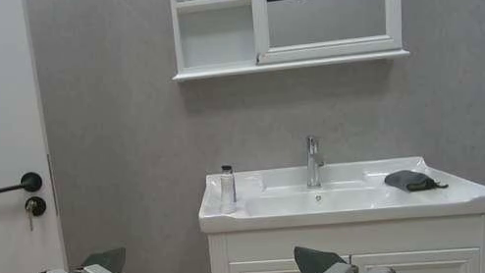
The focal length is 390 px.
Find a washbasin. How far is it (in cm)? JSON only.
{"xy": [347, 201], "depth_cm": 135.9}
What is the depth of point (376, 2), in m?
1.284
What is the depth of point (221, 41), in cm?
142.4
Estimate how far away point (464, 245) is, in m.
1.006
